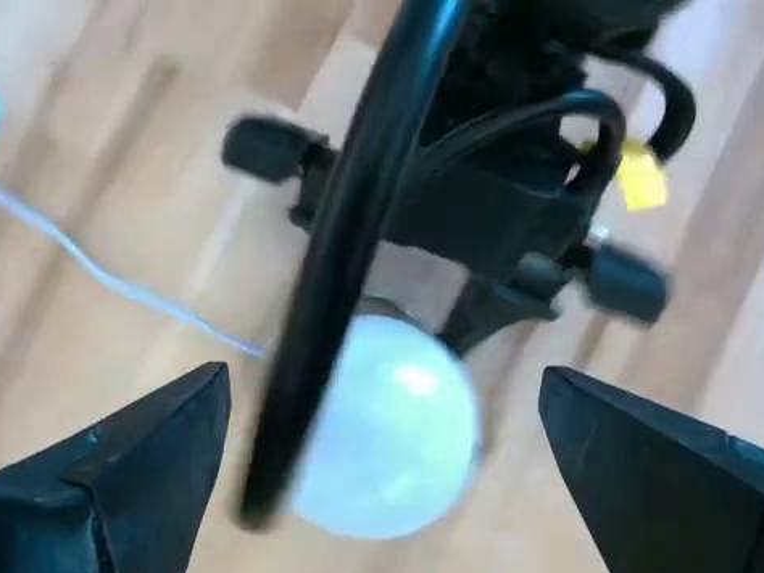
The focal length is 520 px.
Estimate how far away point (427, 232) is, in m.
0.15
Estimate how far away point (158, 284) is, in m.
0.28
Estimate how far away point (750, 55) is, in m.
0.30
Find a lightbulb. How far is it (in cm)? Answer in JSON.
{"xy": [387, 464], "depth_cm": 12.9}
